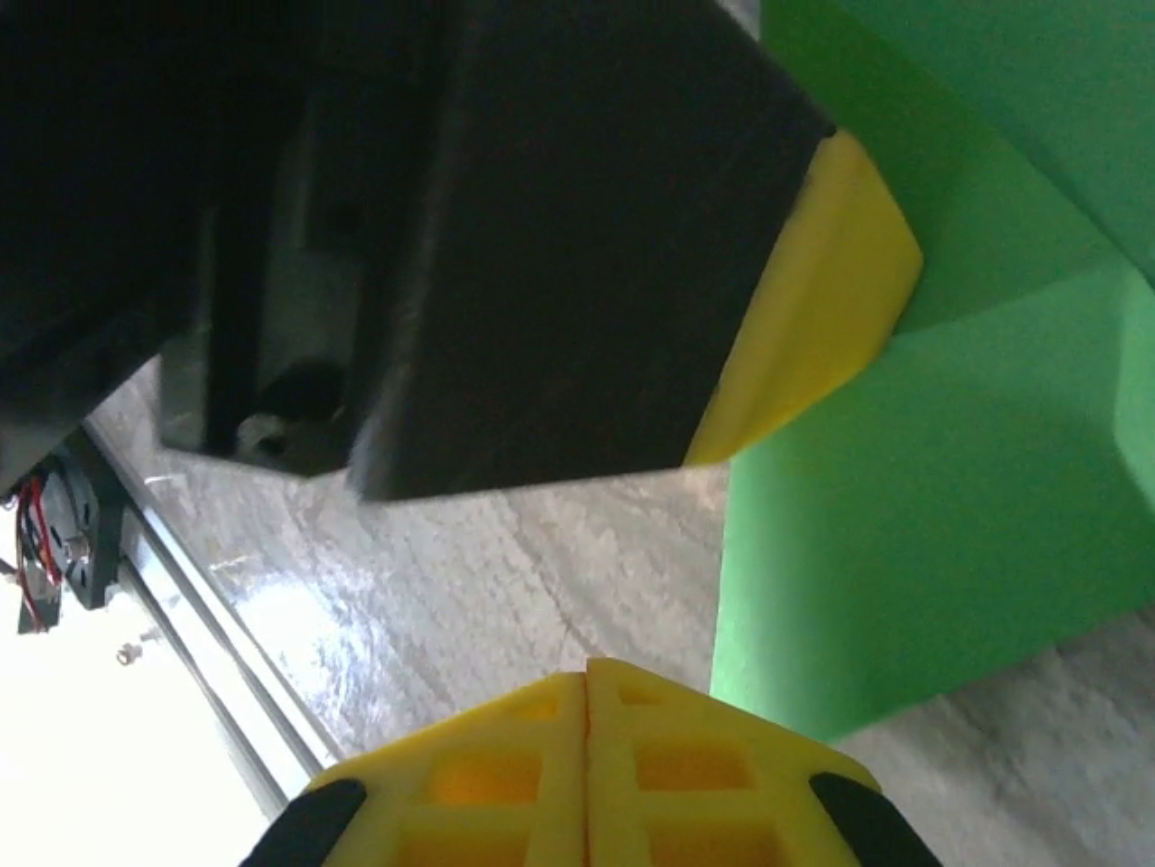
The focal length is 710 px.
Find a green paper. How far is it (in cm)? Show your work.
Position in the image: (948, 519)
Opposite edges: (929, 697), (973, 111)
Apparent size = sqrt((973 - 929)^2 + (697 - 111)^2) = 588 px
True size: about 7.7 cm
Depth = focal length * true size / apparent size = 710 * 7.7 / 588 = 9.3 cm
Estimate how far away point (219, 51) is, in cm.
5.3
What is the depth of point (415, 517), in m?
0.17
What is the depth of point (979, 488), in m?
0.09
